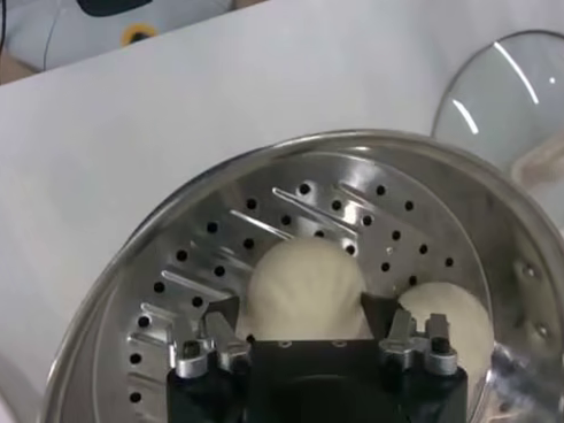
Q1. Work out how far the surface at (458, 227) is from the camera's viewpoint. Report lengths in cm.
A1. 27.8 centimetres

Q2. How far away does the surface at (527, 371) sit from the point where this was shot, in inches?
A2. 10.3 inches

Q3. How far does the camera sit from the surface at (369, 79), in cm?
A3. 41.3 centimetres

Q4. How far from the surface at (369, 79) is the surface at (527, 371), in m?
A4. 0.308 metres

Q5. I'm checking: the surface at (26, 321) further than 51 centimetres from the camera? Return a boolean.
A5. false

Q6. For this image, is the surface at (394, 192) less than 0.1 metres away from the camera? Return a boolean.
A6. false

